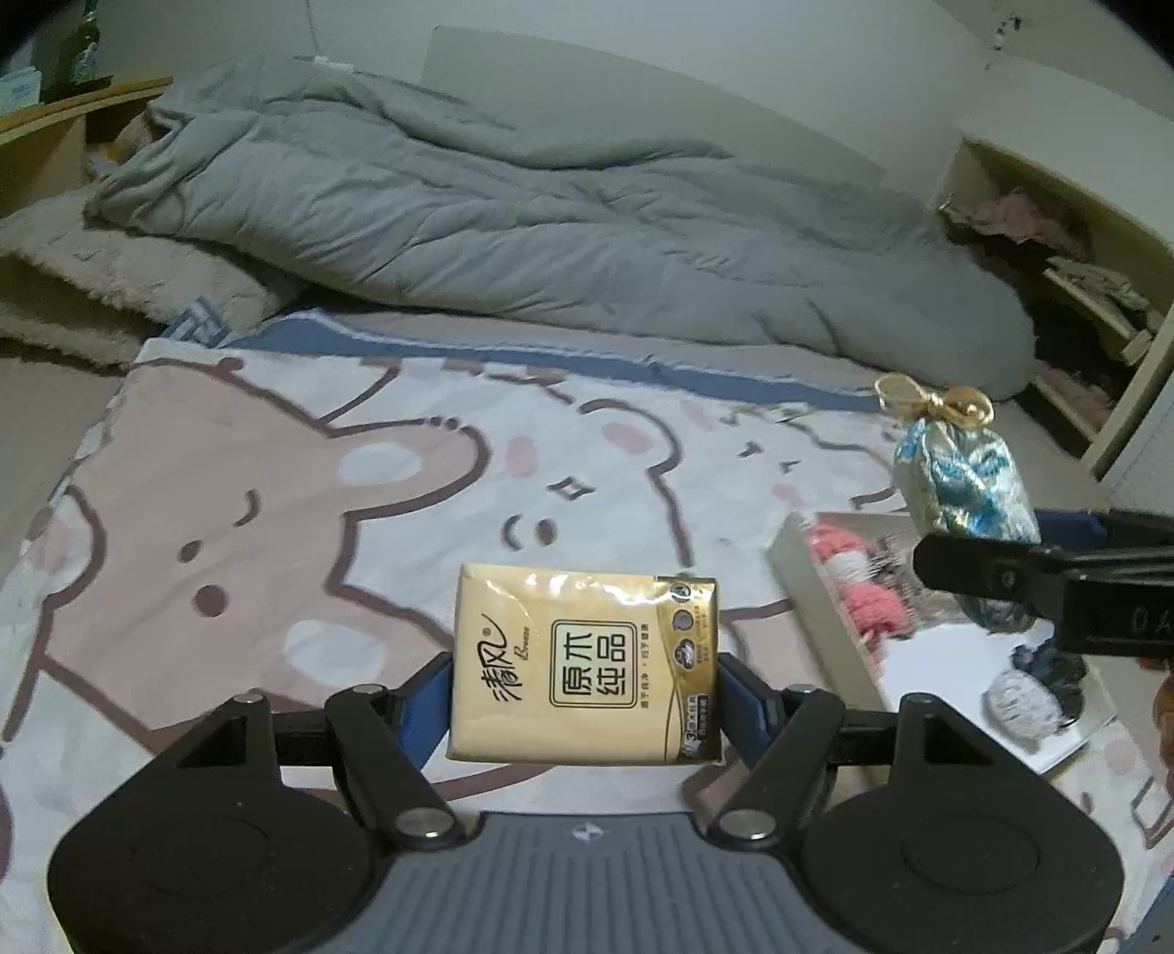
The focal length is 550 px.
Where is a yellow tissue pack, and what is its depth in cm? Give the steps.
Pixel: (572, 667)
Opposite edges: (455, 661), (715, 673)
Size in pixels = √((715 - 455)² + (673 - 661)²) = 260 px
True size ≈ 6.6 cm
Depth = focal length × true size / size in pixels = 550 × 6.6 / 260 = 14.0 cm
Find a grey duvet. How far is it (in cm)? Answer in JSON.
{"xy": [373, 187], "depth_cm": 53.8}
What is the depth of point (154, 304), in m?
0.404
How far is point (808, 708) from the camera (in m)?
0.092
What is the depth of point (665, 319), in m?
0.719
